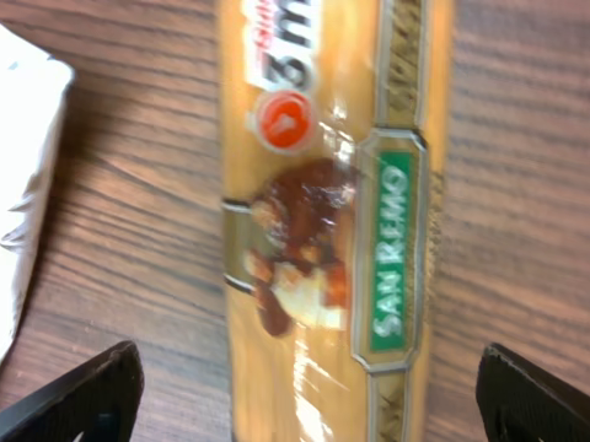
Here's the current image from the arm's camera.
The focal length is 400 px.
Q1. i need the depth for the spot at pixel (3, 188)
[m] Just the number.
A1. 0.133

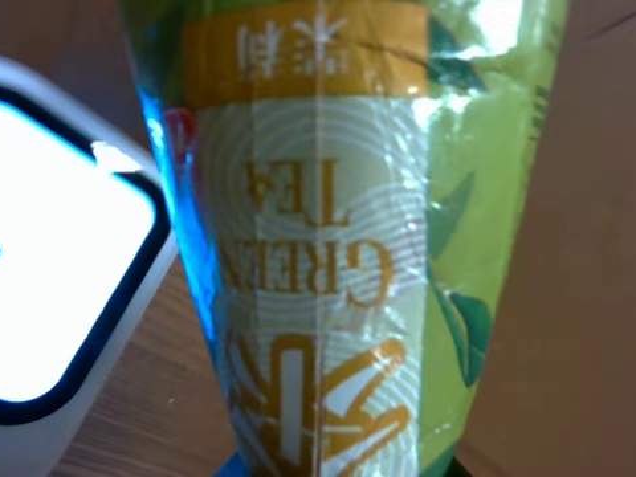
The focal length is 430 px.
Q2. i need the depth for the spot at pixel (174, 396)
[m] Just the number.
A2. 0.230

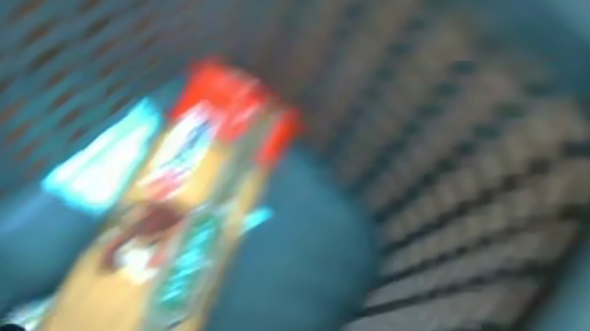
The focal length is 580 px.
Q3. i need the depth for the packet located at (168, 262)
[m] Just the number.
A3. 0.390

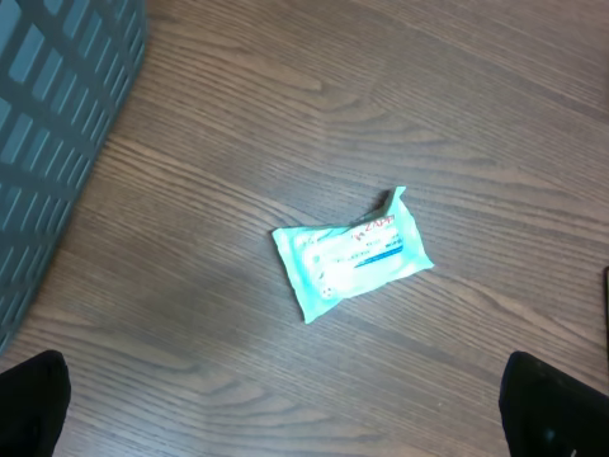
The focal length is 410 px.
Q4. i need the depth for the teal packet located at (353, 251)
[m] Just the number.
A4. 0.353

